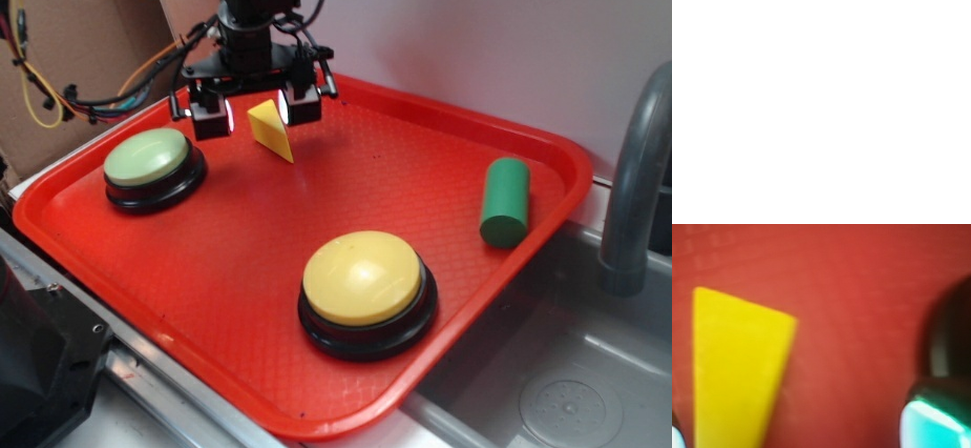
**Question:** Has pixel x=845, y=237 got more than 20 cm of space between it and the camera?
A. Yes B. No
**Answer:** B

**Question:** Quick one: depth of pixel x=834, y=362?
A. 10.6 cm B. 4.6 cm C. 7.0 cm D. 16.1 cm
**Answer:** A

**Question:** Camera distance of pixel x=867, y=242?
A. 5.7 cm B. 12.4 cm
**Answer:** B

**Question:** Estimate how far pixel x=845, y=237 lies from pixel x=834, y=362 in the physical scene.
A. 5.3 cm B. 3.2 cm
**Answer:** A

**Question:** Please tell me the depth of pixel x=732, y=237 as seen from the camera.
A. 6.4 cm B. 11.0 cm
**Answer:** B

